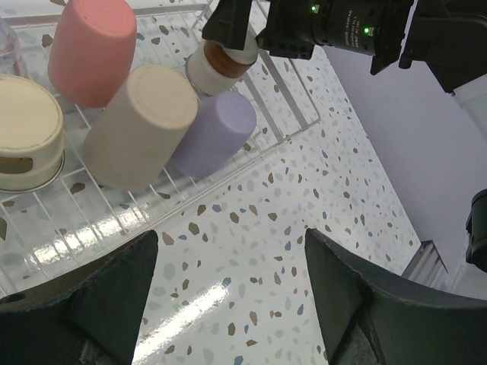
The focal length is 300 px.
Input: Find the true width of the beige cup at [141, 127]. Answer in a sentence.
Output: For the beige cup at [141, 127], the width is 6.5 cm.
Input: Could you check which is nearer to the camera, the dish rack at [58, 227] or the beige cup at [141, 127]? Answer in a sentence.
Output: Of the dish rack at [58, 227] and the beige cup at [141, 127], the lower depth value goes to the beige cup.
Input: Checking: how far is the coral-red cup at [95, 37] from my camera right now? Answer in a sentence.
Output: From where the picture was taken, the coral-red cup at [95, 37] is about 25.1 cm away.
